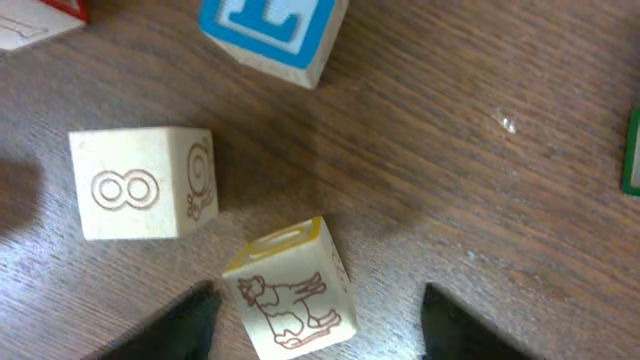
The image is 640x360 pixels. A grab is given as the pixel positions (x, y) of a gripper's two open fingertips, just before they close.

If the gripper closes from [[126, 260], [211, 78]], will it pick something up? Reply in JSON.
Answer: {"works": true}

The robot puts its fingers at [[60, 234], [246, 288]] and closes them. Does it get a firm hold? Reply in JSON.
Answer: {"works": false, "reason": "slips"}

